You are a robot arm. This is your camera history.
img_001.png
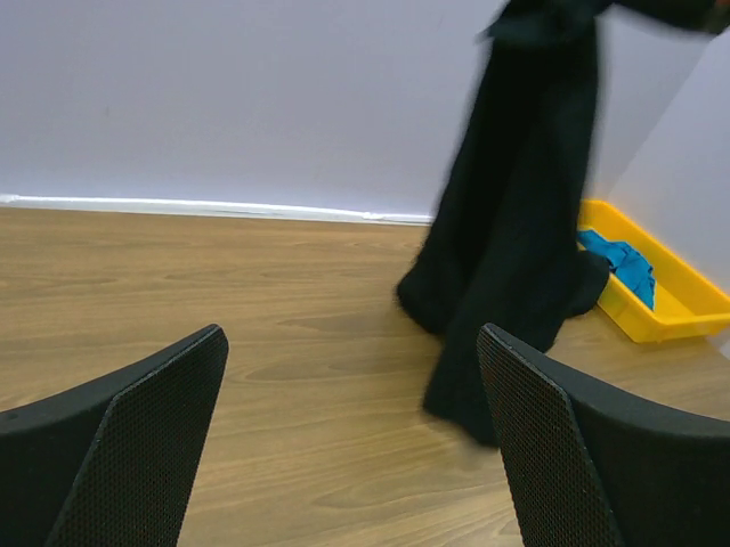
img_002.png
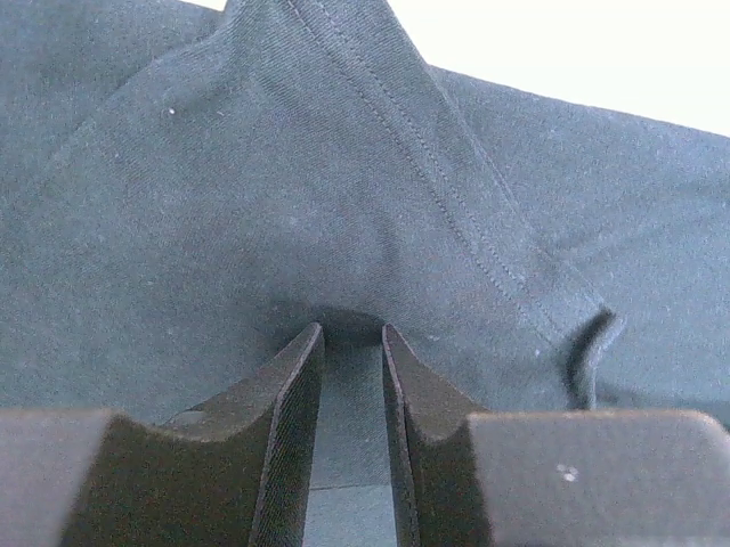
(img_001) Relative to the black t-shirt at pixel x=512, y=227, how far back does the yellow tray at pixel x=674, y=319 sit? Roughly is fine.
260 millimetres
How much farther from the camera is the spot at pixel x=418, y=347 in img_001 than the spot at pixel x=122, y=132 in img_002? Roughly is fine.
454 millimetres
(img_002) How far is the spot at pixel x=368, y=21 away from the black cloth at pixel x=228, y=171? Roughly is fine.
60 millimetres
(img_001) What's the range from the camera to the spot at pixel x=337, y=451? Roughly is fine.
436 millimetres
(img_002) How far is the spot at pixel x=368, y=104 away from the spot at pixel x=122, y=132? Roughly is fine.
70 millimetres
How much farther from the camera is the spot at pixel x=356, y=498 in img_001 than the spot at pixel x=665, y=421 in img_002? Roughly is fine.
371 millimetres
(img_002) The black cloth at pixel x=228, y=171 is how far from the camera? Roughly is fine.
132 millimetres
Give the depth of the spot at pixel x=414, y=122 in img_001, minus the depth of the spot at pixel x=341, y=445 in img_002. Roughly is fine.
568 millimetres
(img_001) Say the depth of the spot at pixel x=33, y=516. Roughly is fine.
67 millimetres
